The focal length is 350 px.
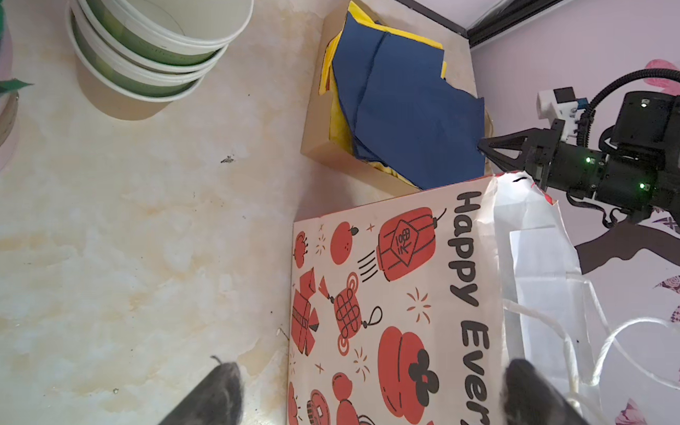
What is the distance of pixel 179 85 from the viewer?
0.256 metres

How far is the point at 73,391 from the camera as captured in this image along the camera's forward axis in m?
0.291

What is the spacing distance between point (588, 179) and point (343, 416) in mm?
362

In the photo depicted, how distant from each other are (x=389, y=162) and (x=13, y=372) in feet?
1.221

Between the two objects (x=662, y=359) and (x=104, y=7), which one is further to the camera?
(x=662, y=359)

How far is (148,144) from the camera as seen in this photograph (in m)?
0.336

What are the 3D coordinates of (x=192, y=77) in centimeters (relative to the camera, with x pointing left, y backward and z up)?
(9.9, -24.2, 8.7)

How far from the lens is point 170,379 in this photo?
330 millimetres

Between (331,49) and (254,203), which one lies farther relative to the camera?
(331,49)

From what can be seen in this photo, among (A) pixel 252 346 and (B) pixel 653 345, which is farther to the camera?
(B) pixel 653 345

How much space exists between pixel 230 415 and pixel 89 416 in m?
0.272

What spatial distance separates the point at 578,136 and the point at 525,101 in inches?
13.34

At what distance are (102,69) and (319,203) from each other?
10.23 inches

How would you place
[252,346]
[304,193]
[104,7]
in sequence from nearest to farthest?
[104,7]
[252,346]
[304,193]

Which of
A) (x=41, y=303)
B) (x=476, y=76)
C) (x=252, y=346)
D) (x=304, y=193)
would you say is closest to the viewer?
(x=41, y=303)

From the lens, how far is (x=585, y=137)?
16.80 inches

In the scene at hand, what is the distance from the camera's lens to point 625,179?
1.220 ft

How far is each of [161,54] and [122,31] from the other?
20 mm

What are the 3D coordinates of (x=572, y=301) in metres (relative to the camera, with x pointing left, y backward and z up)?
(-0.193, -0.280, -0.069)

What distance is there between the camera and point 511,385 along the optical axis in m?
0.091

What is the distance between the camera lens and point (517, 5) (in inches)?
27.84

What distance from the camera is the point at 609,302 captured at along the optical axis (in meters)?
0.638

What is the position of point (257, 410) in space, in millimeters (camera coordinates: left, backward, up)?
(80, -374, -183)
